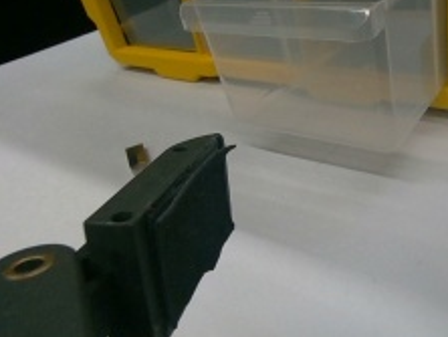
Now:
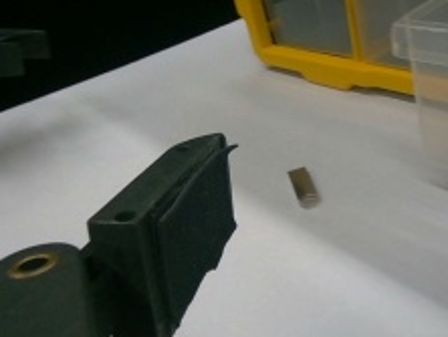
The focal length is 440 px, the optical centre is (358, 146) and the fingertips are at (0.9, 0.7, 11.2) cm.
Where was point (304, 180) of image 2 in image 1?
[140, 153]
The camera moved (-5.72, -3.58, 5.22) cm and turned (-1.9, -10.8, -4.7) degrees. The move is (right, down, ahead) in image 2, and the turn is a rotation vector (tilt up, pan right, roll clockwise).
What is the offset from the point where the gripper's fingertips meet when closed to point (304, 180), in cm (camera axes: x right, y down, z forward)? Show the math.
Same point in image 1: (140, 153)
Lens distortion: small
Without the rotation = (140, 153) rotated by (1.9, 10.8, 4.7) degrees = (236, 125)
Parallax in x = 236 - 304 = -68 px
Pixels from centre = 236 - 358 = -122 px
Depth = (focal length × move right - pixels from centre × move ahead) / parallax = (440 × (-5.72) - (-122) × 5.22) / (-68) = (-2516.8 - (-636.84)) / (-68) = -1879.96 / (-68) = 27.6 cm
Right of the camera = (x - centre x) × depth / focal length = (304 - 358) × 27.6 / 440 = -3.4 cm
Down from the camera = (y - centre y) × depth / focal length = (180 - 146) × 27.6 / 440 = 2.1 cm
From the fingertips = (right, down, depth) - fingertips = (-3.4, 2.1, 27.6) - (0.9, 0.7, 11.2) = (-4.3, 1.4, 16.4) cm
Would closing now pinch that exact spot? no
